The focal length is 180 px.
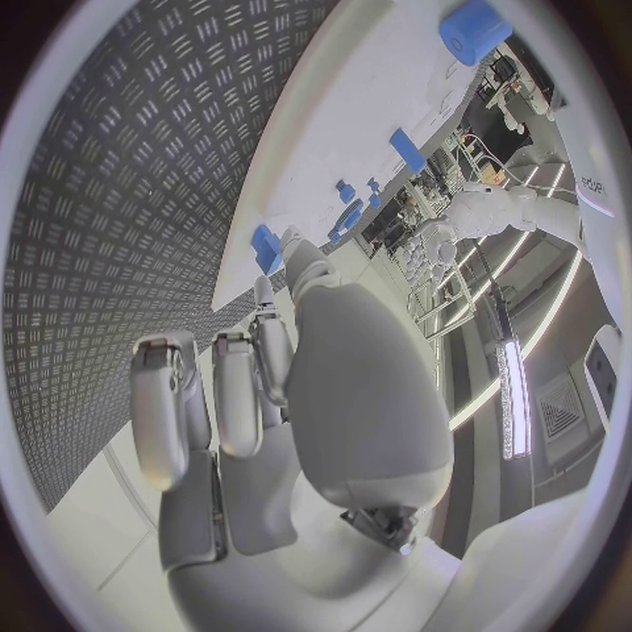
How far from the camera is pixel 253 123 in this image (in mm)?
62

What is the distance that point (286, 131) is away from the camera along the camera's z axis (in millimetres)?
66

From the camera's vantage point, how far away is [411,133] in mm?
179

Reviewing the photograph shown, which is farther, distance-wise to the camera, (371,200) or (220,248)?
(371,200)

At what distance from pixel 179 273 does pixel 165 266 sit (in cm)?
1.6

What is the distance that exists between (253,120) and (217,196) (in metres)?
0.038

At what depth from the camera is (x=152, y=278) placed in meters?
0.080

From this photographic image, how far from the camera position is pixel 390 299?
1.357 metres

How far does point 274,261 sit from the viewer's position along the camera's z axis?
0.129 metres

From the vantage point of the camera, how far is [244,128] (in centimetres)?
6.1

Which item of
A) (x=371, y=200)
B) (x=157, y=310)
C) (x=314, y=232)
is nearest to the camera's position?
(x=157, y=310)

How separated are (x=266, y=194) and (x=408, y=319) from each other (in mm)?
1486

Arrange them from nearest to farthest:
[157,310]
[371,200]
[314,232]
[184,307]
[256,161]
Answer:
[256,161] < [157,310] < [184,307] < [314,232] < [371,200]

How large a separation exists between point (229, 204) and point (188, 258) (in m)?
0.039

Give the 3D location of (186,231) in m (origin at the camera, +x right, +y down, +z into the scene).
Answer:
(-0.068, -0.037, 0.081)

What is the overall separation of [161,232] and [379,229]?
2.212m

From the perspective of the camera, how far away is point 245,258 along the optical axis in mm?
153

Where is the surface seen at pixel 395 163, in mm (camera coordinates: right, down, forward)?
(141, -199, 233)

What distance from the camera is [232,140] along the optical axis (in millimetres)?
62

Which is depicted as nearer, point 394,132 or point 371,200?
point 394,132

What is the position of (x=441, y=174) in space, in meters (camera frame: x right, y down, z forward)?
(0.625, -0.536, 0.606)

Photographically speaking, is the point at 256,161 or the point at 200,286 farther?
the point at 200,286
